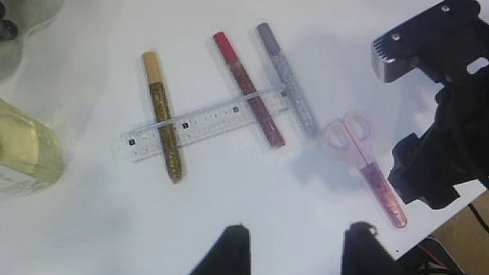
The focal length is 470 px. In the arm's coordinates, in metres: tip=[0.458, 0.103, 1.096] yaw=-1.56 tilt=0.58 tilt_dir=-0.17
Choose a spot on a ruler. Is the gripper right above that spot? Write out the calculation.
Ruler: pixel (206, 119)
Going straight down, the gripper lands at: (250, 236)
Error right in the image ≈ -0.046 m
Error up in the image ≈ 0.110 m
Image right, in the arm's axes = (cos(yaw), sin(yaw)) = (cos(-1.56), sin(-1.56)) = (0.011, -1.000)
Image up, in the arm's axes = (-sin(yaw), cos(yaw)) = (1.000, 0.011)
Move = error right * image right + error up * image up = -0.046 * (0.011, -1.000) + 0.110 * (1.000, 0.011) = (0.109, 0.047) m
Target = tip + move = (0.458, 0.103) + (0.109, 0.047) = (0.567, 0.150) m
Distance to move = sqrt(0.109^2 + 0.047^2) = 0.119 m
Lined up (within 0.02 m)? 0.119 >= 0.02, so no
